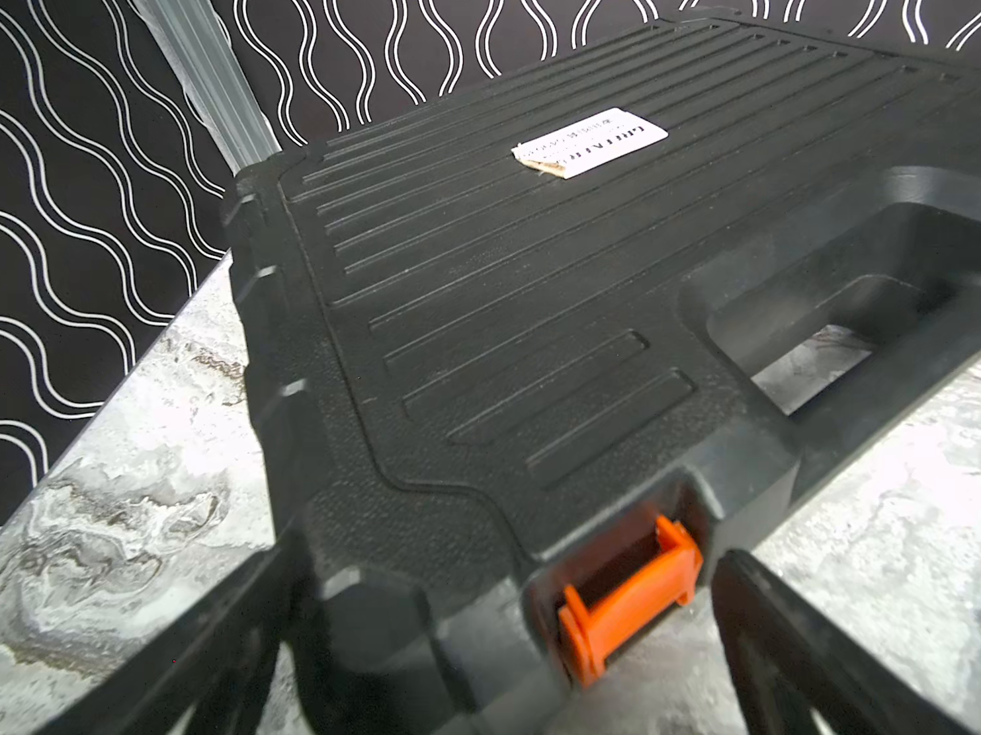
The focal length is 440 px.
The distance between the camera and the orange latch located at <604, 625> comes out to 9.5 centimetres.
The lateral correction needed for the orange latch located at <604, 625> is to the right.
The alignment correction needed for the black case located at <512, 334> in the gripper's own frame is 0.2 centimetres to the right and 2.7 centimetres up.
Along the camera's viewing axis, the black case is 13.2 centimetres out.
